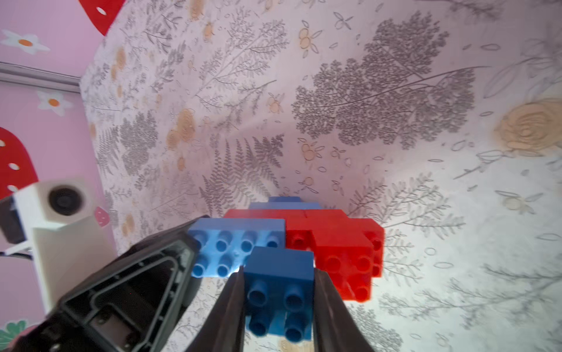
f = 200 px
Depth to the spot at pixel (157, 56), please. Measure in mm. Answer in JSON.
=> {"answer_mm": 299}
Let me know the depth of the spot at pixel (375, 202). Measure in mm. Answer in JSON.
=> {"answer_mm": 163}
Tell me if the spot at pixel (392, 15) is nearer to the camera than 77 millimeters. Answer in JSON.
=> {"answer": false}
